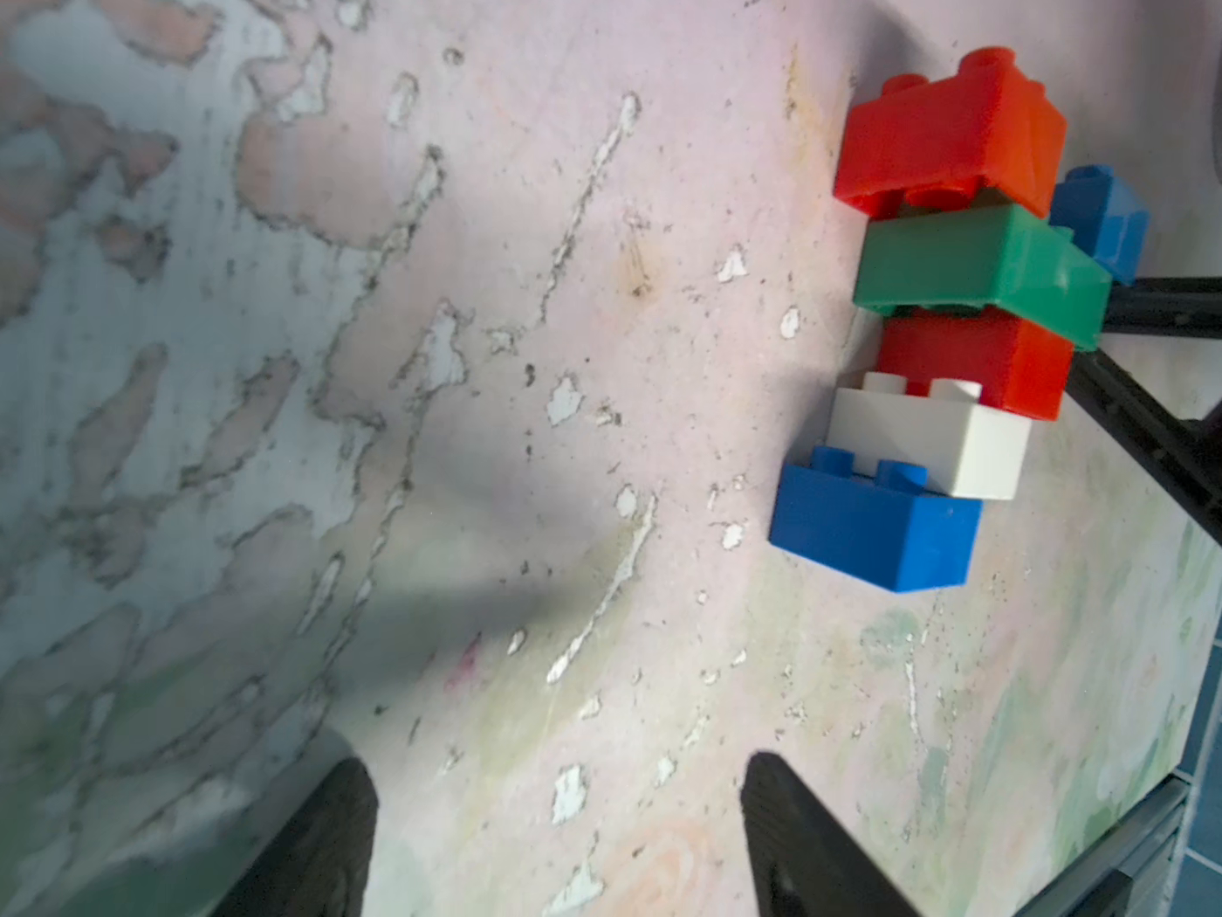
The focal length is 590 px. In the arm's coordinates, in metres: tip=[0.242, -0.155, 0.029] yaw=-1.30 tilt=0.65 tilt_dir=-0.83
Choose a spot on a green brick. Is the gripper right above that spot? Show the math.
Green brick: pixel (986, 256)
Spot straight below the gripper: (506, 706)
Offset right in the image ≈ 0.099 m
Offset up in the image ≈ 0.077 m
Image right, in the arm's axes = (cos(yaw), sin(yaw)) = (cos(-1.30), sin(-1.30)) = (0.267, -0.964)
Image up, in the arm's axes = (-sin(yaw), cos(yaw)) = (0.964, 0.267)
Move = offset right × image right + offset up × image up = 0.099 × (0.267, -0.964) + 0.077 × (0.964, 0.267) = (0.101, -0.075) m
Target = tip + move = (0.242, -0.155) + (0.101, -0.075) = (0.343, -0.230) m
Distance to move = √(0.101² + (-0.075)²) = 0.126 m
Lined up (within 0.02 m)? 0.126 ≥ 0.02, so no
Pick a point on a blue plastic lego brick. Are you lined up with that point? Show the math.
Blue plastic lego brick: pixel (887, 533)
Spot straight below the gripper: (506, 706)
Offset right in the image ≈ 0.079 m
Offset up in the image ≈ 0.023 m
Image right, in the arm's axes = (cos(yaw), sin(yaw)) = (cos(-1.30), sin(-1.30)) = (0.267, -0.964)
Image up, in the arm's axes = (-sin(yaw), cos(yaw)) = (0.964, 0.267)
Move = offset right × image right + offset up × image up = 0.079 × (0.267, -0.964) + 0.023 × (0.964, 0.267) = (0.043, -0.070) m
Target = tip + move = (0.242, -0.155) + (0.043, -0.070) = (0.285, -0.225) m
Distance to move = √(0.043² + (-0.070)²) = 0.082 m
Lined up (within 0.02 m)? 0.082 ≥ 0.02, so no
